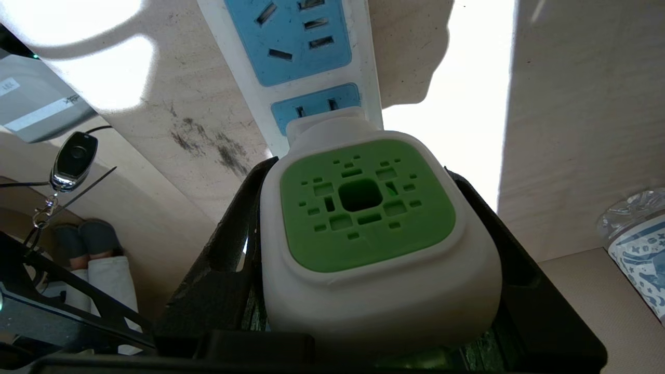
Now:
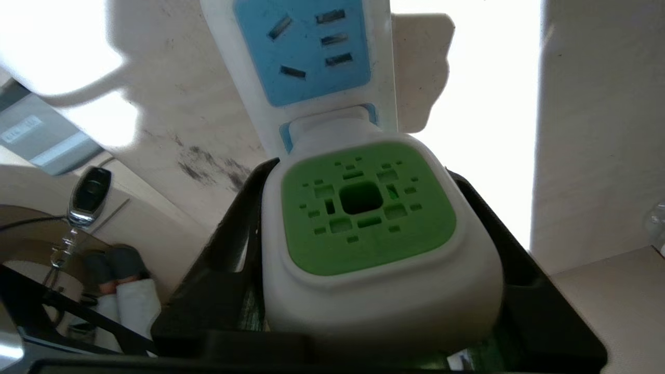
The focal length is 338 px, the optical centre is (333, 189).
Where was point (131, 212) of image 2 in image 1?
[108, 186]
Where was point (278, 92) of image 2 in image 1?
[268, 73]
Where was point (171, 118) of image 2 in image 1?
[168, 89]
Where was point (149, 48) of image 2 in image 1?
[153, 20]
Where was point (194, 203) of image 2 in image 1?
[182, 173]
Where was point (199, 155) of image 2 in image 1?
[192, 126]
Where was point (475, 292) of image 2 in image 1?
on the gripper
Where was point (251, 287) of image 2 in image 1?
on the gripper
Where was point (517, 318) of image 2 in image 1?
on the gripper
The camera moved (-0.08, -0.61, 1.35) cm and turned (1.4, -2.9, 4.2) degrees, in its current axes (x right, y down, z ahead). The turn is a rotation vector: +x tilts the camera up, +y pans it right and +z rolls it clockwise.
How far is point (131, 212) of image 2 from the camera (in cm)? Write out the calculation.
Match in image 1: (108, 186)
Lens distortion: small
Without the rotation = (108, 186) rotated by (-1.4, 2.9, -4.2) degrees = (132, 210)
Disparity in y = 210 - 212 = -2 px, too small to triangulate
Estimated depth ~ 127.8 cm
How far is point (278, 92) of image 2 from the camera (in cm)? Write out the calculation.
Match in image 1: (268, 73)
Lens distortion: small
Without the rotation = (268, 73) rotated by (-1.4, 2.9, -4.2) degrees = (278, 87)
Disparity in y = 87 - 92 = -5 px, too small to triangulate
Estimated depth ~ 10.6 cm
